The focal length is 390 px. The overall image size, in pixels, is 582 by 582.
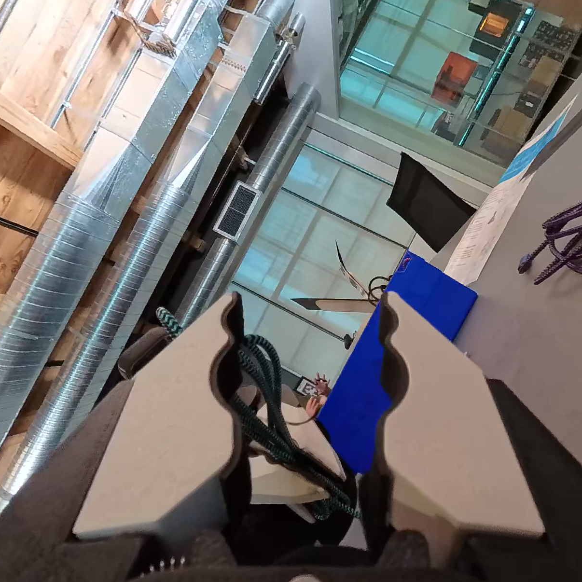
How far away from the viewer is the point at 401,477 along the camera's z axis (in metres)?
0.07

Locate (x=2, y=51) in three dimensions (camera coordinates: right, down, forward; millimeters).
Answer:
(-1706, -1388, 2599)

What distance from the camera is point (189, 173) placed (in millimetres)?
3620

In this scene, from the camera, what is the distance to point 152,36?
9.774 feet

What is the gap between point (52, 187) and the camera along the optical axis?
330.9cm

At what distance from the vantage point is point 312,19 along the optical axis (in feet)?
13.50

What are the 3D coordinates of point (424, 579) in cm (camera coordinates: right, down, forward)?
(1.8, 3.9, 4.7)

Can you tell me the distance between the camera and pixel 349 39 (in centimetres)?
515.0

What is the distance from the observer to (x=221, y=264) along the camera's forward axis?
498.6cm

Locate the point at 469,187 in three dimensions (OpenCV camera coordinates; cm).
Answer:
(225.6, -124.6, 491.8)

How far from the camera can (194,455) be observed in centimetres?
7.1

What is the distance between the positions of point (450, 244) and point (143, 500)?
1.36 metres

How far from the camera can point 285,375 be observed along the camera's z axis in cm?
384.5
